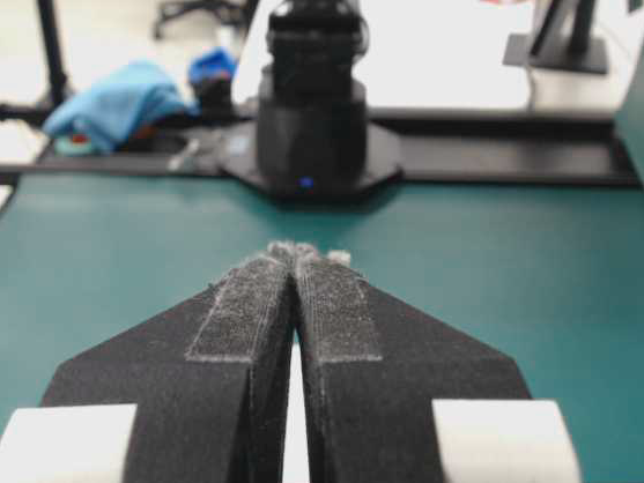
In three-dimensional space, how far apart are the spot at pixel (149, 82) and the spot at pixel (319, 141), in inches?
10.5
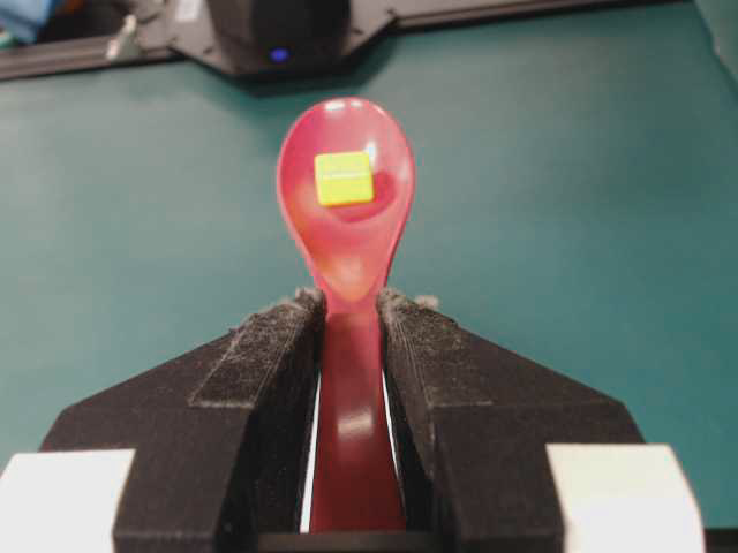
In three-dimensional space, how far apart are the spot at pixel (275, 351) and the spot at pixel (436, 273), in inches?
15.5
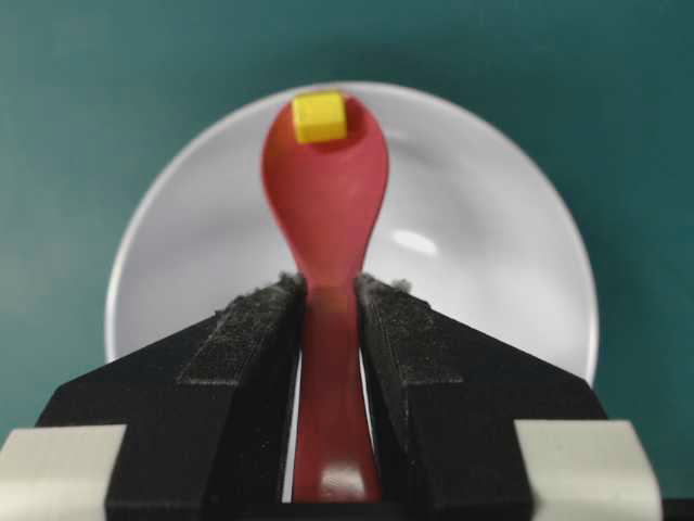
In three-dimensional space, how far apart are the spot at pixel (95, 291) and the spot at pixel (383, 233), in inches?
4.9
